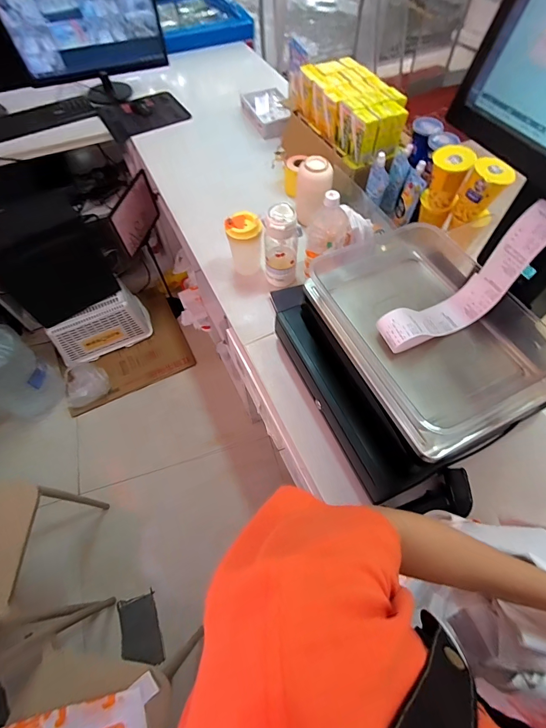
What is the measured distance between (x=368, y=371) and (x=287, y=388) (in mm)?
219

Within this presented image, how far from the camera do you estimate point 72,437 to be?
4.479 feet

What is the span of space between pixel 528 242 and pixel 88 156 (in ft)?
5.348

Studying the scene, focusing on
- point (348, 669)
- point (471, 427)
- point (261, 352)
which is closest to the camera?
point (348, 669)

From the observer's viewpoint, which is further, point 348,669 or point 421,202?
point 421,202

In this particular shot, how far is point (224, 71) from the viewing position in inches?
51.40

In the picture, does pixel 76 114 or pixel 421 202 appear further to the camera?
pixel 76 114

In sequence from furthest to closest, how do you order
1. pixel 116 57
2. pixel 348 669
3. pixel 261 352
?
pixel 116 57 > pixel 261 352 > pixel 348 669

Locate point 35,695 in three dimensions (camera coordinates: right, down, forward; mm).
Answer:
(-539, 754, 775)

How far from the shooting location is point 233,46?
1.423 meters

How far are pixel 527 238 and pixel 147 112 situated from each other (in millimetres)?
1267

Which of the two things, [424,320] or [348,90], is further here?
[348,90]

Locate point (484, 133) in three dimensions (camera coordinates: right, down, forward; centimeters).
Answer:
(28.4, -30.8, 44.4)

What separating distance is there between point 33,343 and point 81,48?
111.6 centimetres

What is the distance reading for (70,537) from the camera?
107.1 centimetres

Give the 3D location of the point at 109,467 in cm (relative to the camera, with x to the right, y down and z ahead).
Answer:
(-66.1, 42.2, 138.3)

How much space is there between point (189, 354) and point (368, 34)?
223.8 centimetres

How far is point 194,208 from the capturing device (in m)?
0.973

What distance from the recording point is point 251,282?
2.735ft

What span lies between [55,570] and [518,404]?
1252 mm

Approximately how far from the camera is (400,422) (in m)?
0.491

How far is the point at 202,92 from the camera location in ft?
4.156

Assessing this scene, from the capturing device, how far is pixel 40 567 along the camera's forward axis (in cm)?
94.5
